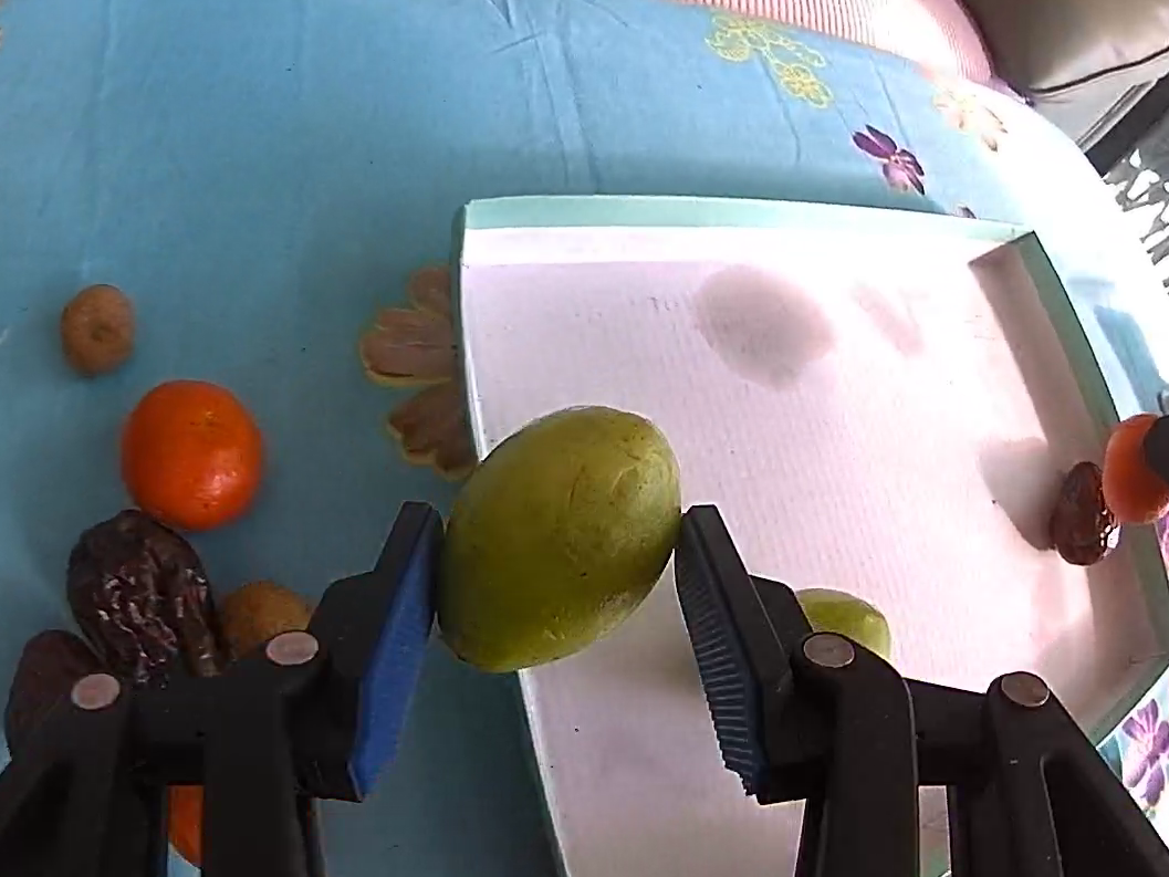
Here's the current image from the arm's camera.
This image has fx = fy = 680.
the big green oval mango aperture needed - 4 centimetres
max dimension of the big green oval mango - 5 centimetres
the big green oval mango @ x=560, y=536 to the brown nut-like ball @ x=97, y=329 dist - 15 centimetres
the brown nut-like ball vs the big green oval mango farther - the brown nut-like ball
